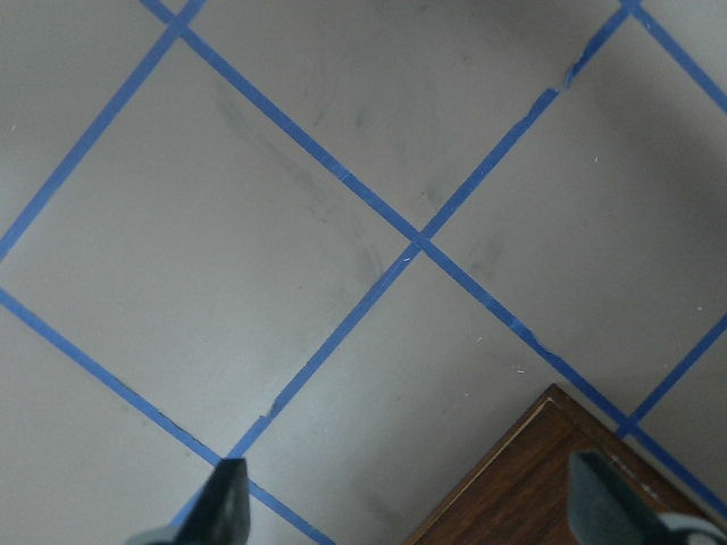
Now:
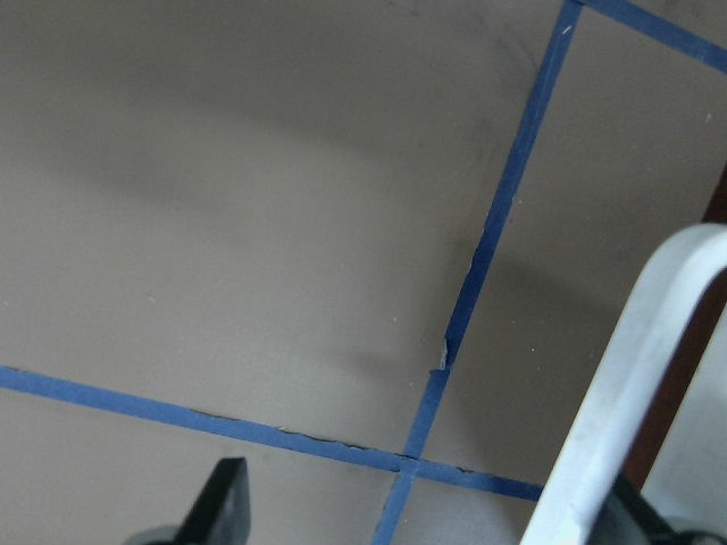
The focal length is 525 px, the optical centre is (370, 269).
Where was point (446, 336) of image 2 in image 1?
[276, 399]
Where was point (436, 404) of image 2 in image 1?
[255, 437]
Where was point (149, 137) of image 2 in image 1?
[156, 227]
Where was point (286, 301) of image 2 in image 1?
[192, 340]
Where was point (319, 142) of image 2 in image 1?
[245, 264]
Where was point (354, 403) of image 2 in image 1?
[207, 415]
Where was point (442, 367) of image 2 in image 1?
[266, 416]
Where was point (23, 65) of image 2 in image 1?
[110, 169]
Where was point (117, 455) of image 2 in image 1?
[63, 385]
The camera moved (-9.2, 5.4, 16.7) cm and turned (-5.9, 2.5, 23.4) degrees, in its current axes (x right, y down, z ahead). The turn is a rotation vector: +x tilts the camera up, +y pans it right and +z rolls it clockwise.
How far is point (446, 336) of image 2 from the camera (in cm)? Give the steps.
In image 1: (276, 399)
Lens distortion: small
Without the rotation = (276, 399) rotated by (5.9, -2.5, -23.4) degrees = (303, 375)
Shift in x = 303 - 446 = -143 px
Pixels from centre = 303 - 370 = -67 px
Depth = (focal length * move right - pixels from centre * move ahead) / shift = (525 * (-9.2) - (-67) * 16.7) / (-143) = (-4830 - (-1118.9)) / (-143) = -3711.1 / (-143) = 26.0 cm
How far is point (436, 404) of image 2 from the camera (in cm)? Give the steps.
In image 1: (255, 437)
Lens distortion: small
Without the rotation = (255, 437) rotated by (5.9, -2.5, -23.4) degrees = (299, 417)
Shift in x = 299 - 436 = -137 px
Pixels from centre = 299 - 370 = -71 px
Depth = (focal length * move right - pixels from centre * move ahead) / shift = (525 * (-9.2) - (-71) * 16.7) / (-137) = (-4830 - (-1185.7)) / (-137) = -3644.3 / (-137) = 26.6 cm
